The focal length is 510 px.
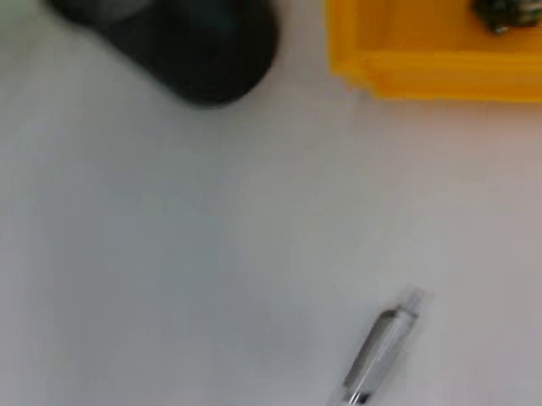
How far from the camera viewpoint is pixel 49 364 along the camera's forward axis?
30.8 cm

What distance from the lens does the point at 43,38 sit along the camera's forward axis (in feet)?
1.12

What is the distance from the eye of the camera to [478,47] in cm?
26.2

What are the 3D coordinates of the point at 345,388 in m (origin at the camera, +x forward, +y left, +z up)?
(0.255, -0.034, -0.091)

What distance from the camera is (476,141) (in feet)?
0.84

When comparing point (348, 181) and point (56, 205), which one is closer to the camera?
point (348, 181)

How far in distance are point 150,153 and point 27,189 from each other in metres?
0.09

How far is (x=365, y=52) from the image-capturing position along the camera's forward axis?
8.47 inches

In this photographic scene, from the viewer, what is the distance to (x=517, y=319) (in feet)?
0.79

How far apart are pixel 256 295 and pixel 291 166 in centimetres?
7.3

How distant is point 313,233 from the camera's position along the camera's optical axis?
0.27m

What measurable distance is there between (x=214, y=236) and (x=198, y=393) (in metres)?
0.09

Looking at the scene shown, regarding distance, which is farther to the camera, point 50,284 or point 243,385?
point 50,284

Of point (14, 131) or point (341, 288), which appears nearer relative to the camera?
point (341, 288)

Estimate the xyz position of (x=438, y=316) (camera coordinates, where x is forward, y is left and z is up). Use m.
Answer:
(0.250, -0.078, -0.054)

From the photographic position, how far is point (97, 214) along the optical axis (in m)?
0.31

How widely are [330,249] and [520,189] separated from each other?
9.6 centimetres

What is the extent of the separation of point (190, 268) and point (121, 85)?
4.89 inches

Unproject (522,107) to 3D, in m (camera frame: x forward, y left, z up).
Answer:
(0.252, -0.120, 0.047)

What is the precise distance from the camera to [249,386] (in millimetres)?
271

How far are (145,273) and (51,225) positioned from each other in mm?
73
